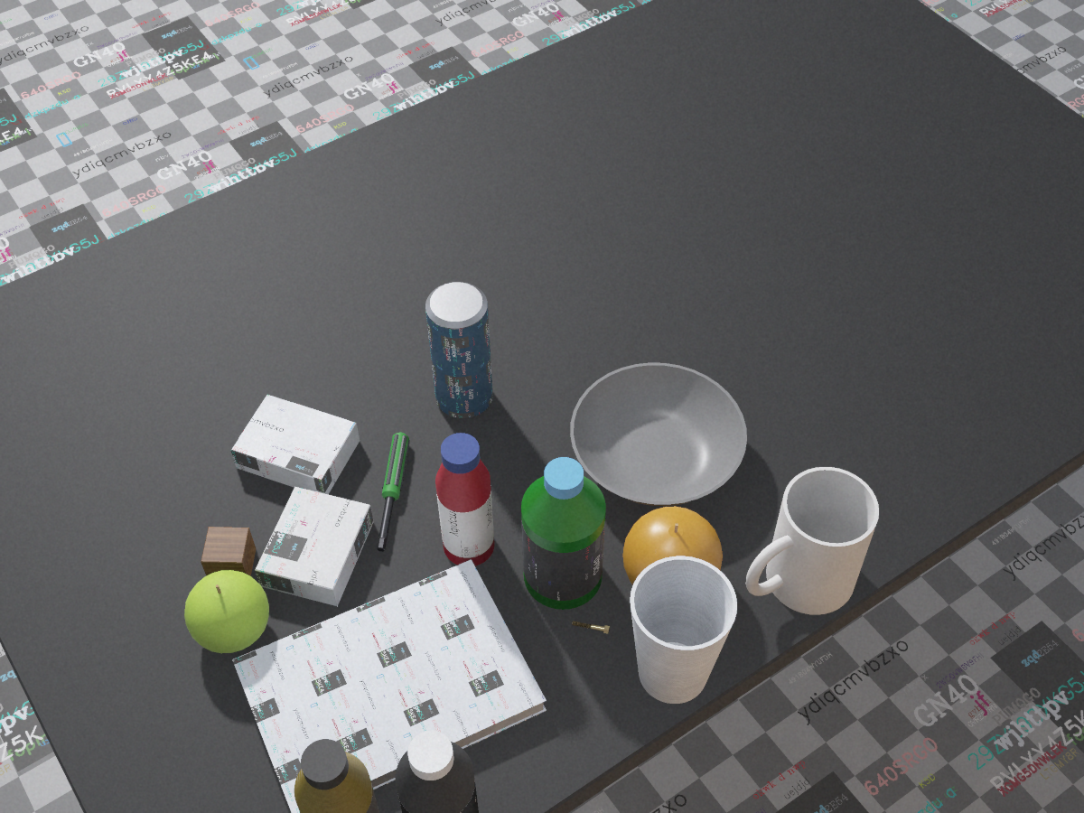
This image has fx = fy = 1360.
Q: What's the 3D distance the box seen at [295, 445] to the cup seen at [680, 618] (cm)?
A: Looks like 37.2cm.
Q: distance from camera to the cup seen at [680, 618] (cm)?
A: It's 107.8cm away.
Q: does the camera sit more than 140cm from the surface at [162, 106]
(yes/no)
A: yes
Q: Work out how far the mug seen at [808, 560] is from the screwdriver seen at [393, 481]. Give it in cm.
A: My estimate is 36.5cm.
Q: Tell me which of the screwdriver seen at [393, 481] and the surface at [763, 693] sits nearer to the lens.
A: The screwdriver seen at [393, 481] is nearer.
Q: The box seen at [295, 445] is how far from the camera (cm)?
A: Looks like 119.6cm.
